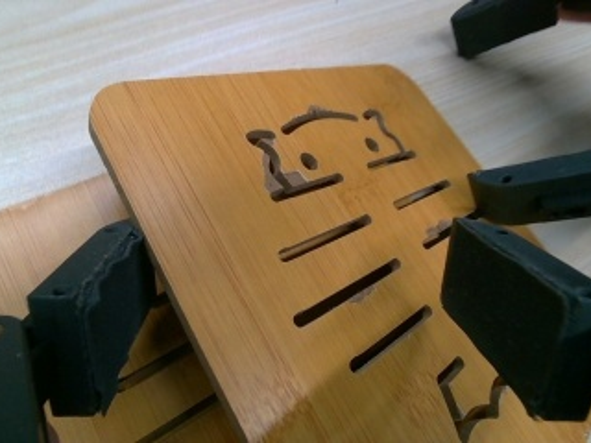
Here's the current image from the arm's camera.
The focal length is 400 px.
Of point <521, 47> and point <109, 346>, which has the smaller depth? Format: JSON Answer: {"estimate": "point <109, 346>"}
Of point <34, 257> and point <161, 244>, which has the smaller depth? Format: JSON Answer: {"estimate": "point <161, 244>"}
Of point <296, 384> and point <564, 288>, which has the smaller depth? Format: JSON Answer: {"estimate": "point <564, 288>"}
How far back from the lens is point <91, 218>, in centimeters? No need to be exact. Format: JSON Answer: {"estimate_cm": 11}
